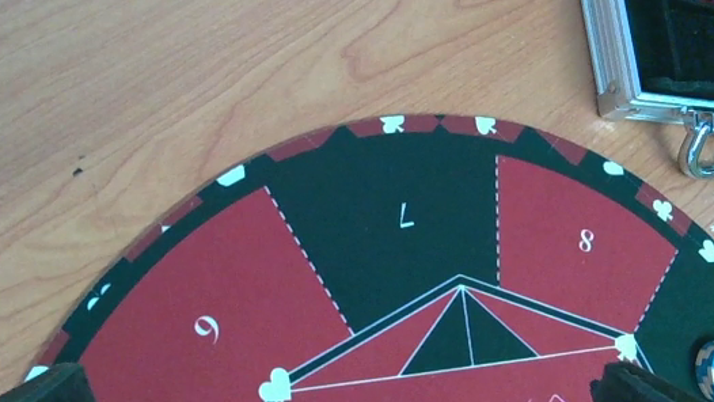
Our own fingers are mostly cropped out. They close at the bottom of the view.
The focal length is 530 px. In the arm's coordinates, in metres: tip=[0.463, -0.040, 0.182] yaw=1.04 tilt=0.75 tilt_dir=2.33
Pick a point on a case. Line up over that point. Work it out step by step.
Case: at (678, 59)
Spot straight below the gripper: (251, 372)
Gap right in the picture: about 0.268 m
Gap up in the picture: about 0.194 m
Picture right, in the arm's axes = (cos(yaw), sin(yaw)) = (cos(1.04), sin(1.04)) = (0.506, 0.862)
Picture up, in the arm's axes = (-sin(yaw), cos(yaw)) = (-0.862, 0.506)
Move = gap right * picture right + gap up * picture up = 0.268 * (0.506, 0.862) + 0.194 * (-0.862, 0.506) = (-0.032, 0.329) m
Target = tip + move = (0.463, -0.040) + (-0.032, 0.329) = (0.431, 0.289) m
Distance to move = sqrt((-0.032)^2 + 0.329^2) = 0.331 m
Lined up to begin with (within 0.02 m)? 0.331 >= 0.02, so no
